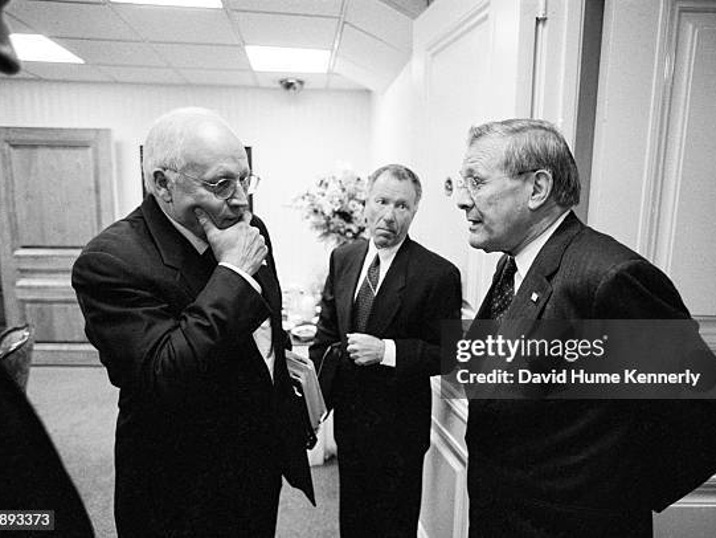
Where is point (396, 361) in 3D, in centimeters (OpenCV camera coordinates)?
(13, 30, 157)

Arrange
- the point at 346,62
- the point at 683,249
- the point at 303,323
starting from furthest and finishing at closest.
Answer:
the point at 346,62 > the point at 303,323 > the point at 683,249

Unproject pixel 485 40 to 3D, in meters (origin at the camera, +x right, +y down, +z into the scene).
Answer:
(0.39, -0.70, 1.45)

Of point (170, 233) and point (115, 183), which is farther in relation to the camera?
point (115, 183)

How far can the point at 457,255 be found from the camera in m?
1.69

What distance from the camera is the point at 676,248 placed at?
1.29 meters

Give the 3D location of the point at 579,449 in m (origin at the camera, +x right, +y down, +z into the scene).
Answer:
(0.46, 0.38, 0.99)

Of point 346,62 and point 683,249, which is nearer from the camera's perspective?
point 683,249

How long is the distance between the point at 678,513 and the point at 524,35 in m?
1.43

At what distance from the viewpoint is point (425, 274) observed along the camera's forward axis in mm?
1636

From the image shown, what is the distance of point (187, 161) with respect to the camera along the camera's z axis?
40.3 inches

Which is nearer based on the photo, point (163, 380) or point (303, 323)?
point (163, 380)

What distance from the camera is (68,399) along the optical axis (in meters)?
3.82

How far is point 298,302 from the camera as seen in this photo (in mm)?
3005

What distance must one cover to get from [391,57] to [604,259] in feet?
9.13

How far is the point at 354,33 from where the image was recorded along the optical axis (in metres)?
3.13

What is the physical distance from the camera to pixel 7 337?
91.4 inches

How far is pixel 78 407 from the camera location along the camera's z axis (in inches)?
144

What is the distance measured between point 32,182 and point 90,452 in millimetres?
2704

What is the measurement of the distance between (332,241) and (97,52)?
2594 mm

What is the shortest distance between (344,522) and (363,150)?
12.8ft

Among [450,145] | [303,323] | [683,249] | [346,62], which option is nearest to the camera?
[683,249]

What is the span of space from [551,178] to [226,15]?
2.54 metres
